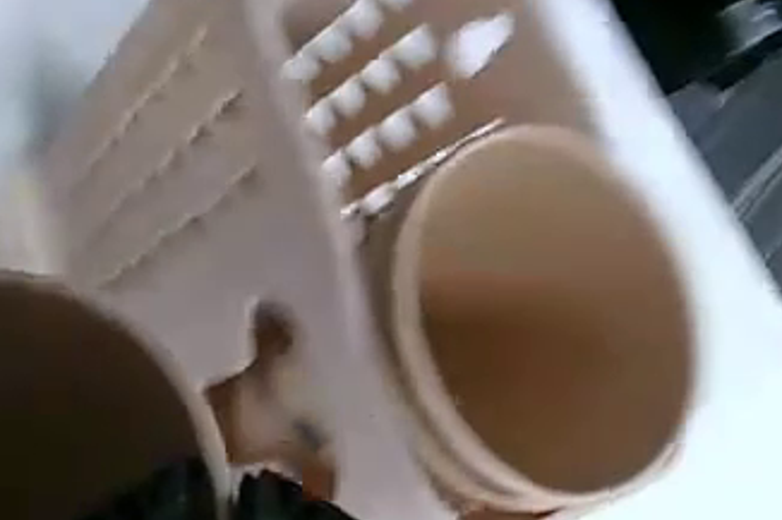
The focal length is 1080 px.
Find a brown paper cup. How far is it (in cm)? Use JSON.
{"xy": [528, 295], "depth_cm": 25.0}
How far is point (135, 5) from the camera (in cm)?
36.7
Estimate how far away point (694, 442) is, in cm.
46.1
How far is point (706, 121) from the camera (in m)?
1.59
